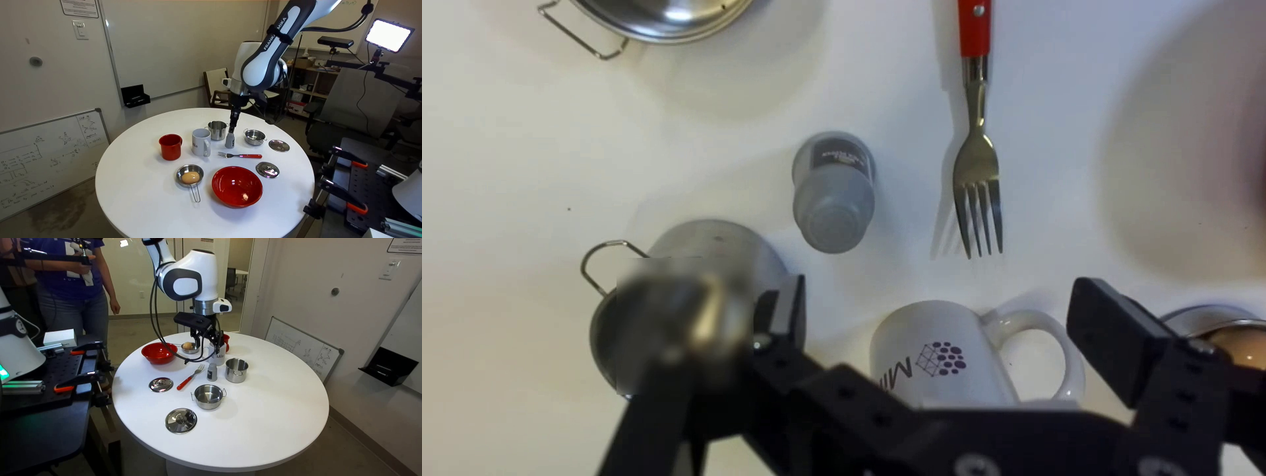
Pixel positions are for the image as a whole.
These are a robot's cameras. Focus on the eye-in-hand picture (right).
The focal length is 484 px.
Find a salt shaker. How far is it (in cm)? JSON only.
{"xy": [834, 188], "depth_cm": 19.6}
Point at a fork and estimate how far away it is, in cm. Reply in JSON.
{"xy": [977, 159], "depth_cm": 24.8}
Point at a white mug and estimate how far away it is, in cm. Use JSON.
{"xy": [943, 357], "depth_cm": 23.2}
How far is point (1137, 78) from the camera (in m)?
0.234
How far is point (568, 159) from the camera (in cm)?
25.7
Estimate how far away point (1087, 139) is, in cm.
24.7
